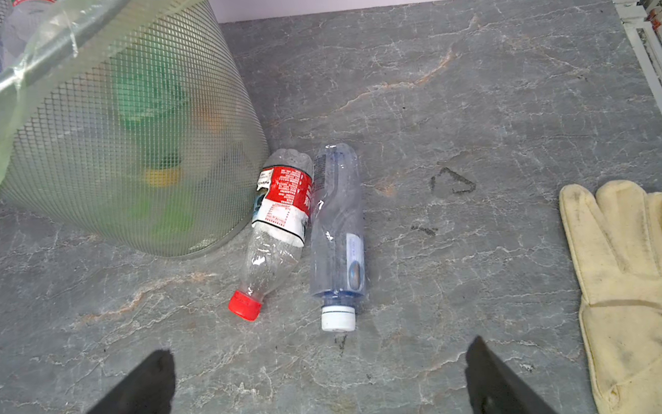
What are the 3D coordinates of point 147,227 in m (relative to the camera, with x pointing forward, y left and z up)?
(0.319, 0.172, -0.017)

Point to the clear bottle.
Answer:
(336, 228)

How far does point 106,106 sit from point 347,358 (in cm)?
29.2

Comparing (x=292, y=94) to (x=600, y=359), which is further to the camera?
(x=292, y=94)

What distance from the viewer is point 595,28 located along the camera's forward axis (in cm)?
45.2

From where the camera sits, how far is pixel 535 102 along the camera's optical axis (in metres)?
0.425

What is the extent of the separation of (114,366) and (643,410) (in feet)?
1.618

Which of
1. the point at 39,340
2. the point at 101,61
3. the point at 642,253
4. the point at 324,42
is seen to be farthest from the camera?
the point at 324,42

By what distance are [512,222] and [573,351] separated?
0.389 ft

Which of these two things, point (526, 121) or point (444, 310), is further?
point (526, 121)

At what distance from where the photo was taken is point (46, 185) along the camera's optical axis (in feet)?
0.746

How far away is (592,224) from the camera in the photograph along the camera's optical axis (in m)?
0.351

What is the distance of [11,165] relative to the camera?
0.199 m

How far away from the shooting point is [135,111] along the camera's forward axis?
22.3cm

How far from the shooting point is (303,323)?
1.222 ft

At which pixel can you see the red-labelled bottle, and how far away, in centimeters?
[280,228], 35.6 centimeters

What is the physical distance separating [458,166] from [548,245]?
0.387ft

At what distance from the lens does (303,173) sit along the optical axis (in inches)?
14.75

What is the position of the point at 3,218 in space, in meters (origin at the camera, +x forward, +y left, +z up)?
(0.488, 0.476, -0.014)
